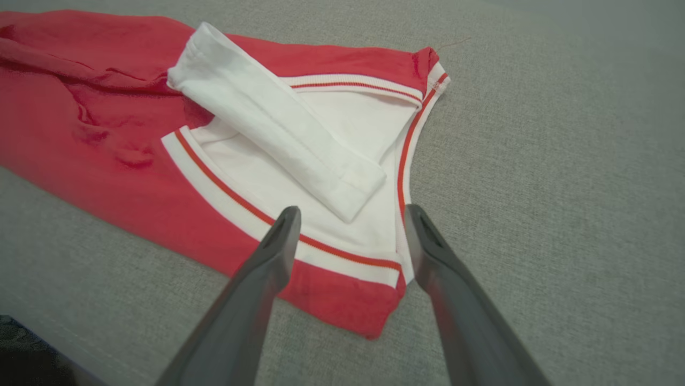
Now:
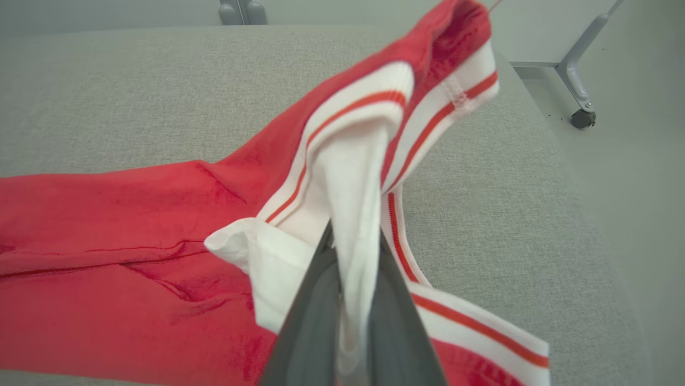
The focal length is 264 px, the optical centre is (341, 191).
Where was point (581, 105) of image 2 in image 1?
out of view
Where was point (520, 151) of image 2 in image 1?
out of view
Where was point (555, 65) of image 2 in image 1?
out of view
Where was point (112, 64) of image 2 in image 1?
out of view
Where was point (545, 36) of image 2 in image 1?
out of view
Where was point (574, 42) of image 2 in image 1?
out of view
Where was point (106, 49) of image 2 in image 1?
out of view
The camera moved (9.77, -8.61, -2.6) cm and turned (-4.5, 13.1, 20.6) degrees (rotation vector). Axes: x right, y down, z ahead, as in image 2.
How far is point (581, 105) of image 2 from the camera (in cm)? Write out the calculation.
Same point in image 1: out of view, so can't triangulate
Estimated depth ≈ 77.8 cm
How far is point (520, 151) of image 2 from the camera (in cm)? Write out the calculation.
Same point in image 1: out of view, so can't triangulate
Estimated depth ≈ 27.1 cm
